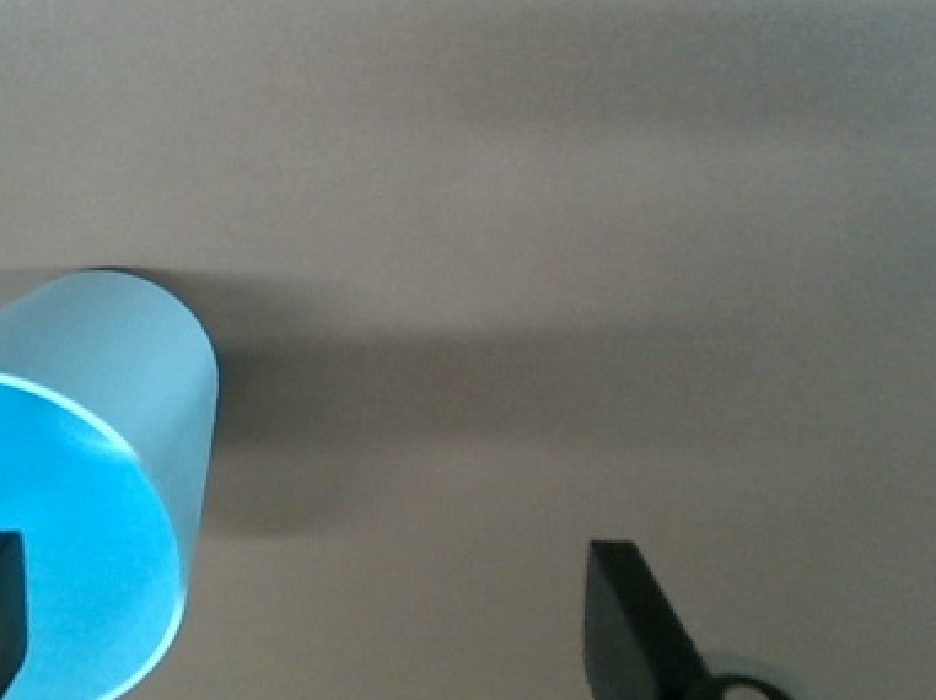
Q: From the jaws, how far left or right is the blue cup @ (18, 428) (centimeters)? A rough figure will do.
A: 8 centimeters left
Q: What is the depth gap between the gripper fingertips and the blue cup @ (18, 428), along the approach direction only (centimeters)? A rough figure will do.
A: around 8 centimeters
